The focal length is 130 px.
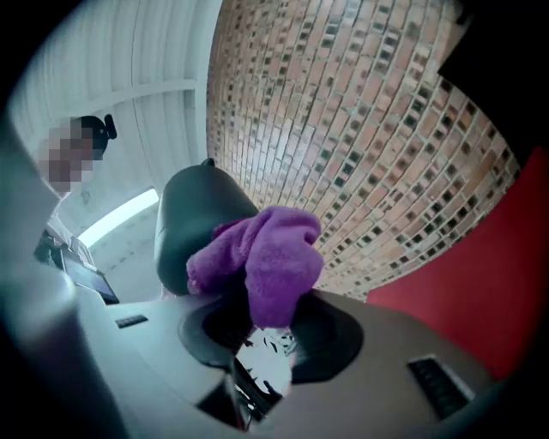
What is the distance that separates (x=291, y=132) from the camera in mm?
610

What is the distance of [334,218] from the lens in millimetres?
703

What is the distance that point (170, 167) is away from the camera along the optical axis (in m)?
1.43

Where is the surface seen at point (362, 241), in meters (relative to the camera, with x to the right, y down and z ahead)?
(0.508, 0.133, 0.642)

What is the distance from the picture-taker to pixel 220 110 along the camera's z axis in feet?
2.72

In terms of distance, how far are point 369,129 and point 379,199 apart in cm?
30.5

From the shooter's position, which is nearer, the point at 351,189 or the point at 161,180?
the point at 351,189

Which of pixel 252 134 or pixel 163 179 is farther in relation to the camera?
pixel 163 179

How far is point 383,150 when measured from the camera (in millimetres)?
388

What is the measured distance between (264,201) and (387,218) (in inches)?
32.55

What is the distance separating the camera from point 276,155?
2.453ft

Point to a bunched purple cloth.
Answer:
(268, 256)

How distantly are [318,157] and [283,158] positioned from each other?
0.22 meters

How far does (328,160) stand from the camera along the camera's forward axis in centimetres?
56.9

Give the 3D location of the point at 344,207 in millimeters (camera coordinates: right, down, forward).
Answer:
(377, -58, 630)

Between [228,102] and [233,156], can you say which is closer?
[228,102]

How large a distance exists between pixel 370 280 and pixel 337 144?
0.88m

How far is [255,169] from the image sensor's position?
0.92m
